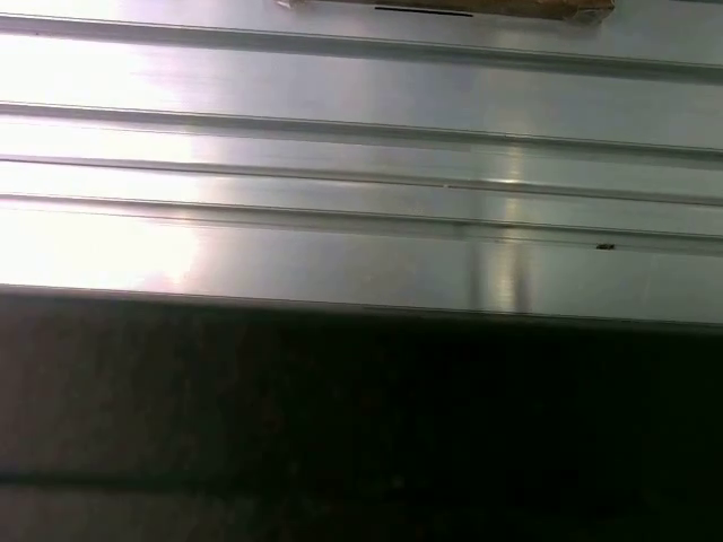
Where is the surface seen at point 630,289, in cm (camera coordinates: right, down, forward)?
(12.5, 0.6, 20.4)

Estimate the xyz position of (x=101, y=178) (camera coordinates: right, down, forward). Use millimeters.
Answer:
(-116, -43, 200)

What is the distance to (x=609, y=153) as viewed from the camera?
206 mm

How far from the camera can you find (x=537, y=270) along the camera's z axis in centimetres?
20.4

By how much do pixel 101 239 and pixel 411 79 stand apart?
157mm

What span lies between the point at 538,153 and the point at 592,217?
3.9cm

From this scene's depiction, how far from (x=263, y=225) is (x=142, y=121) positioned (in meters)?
0.071

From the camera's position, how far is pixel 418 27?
20.2 centimetres

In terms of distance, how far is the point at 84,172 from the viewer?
0.199 meters

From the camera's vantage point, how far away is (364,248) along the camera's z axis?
20.3 centimetres

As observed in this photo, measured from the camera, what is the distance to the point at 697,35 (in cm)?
20.7

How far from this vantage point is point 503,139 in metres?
0.205

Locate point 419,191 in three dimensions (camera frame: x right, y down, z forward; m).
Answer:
(0.028, -0.038, 0.205)

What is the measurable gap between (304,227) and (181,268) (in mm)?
58

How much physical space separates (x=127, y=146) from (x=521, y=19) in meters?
0.188

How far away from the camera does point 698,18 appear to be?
0.681 feet

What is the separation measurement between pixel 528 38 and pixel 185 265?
18.7cm

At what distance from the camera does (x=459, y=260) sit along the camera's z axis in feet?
0.670
